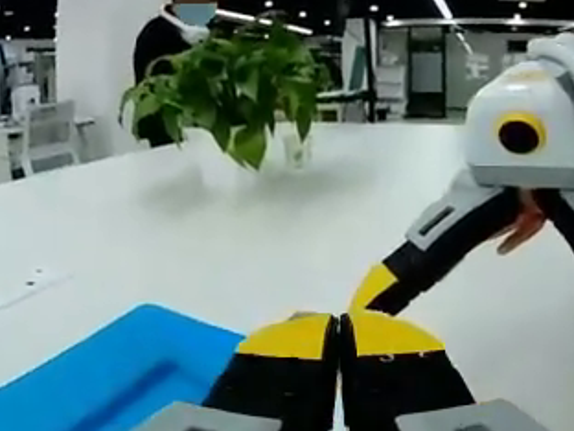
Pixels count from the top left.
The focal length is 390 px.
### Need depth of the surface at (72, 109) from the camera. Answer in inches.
The surface at (72, 109) sits about 99.0in away.

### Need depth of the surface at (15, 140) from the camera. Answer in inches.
The surface at (15, 140) sits about 88.5in away.

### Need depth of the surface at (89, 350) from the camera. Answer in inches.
The surface at (89, 350) sits about 8.8in away.

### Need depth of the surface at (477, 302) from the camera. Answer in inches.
The surface at (477, 302) sits about 13.1in away.

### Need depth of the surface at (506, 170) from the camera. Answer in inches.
The surface at (506, 170) sits about 7.4in away.

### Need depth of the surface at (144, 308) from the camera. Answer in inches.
The surface at (144, 308) sits about 10.5in away.

